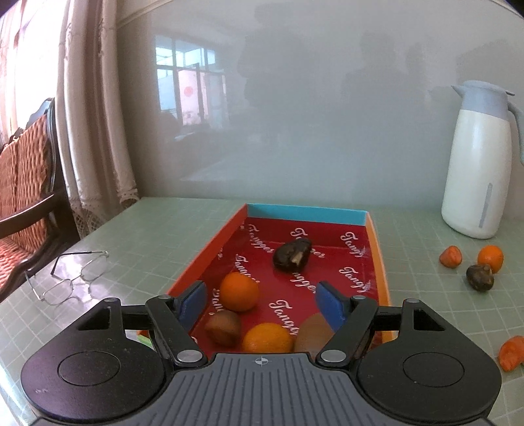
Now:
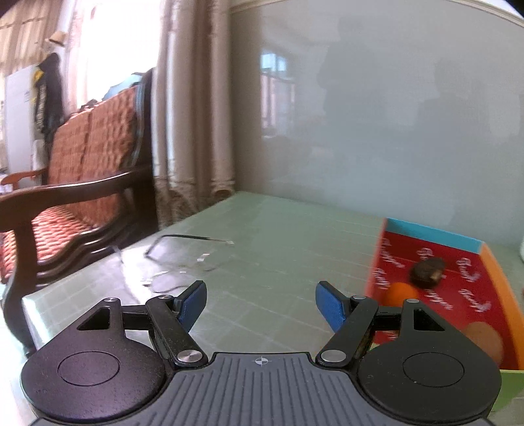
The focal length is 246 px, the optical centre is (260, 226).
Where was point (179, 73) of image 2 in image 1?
[74, 97]
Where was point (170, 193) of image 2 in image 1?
[83, 212]
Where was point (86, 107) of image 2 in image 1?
[13, 138]
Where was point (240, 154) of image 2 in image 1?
[140, 161]
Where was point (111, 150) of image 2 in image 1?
[34, 178]
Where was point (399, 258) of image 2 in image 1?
[270, 242]
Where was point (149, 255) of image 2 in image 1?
[54, 274]
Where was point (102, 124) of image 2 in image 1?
[26, 153]
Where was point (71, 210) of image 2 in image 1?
[15, 241]
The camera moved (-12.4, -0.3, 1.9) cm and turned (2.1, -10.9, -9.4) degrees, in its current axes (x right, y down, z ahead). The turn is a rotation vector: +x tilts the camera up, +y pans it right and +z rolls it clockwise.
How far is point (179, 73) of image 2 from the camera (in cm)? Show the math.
Same point in image 1: (74, 97)
Lens distortion: too large to triangulate
Estimated depth ≈ 47.7 cm
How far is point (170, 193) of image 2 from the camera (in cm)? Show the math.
Same point in image 1: (83, 212)
Lens distortion: too large to triangulate
Estimated depth ≈ 58.9 cm
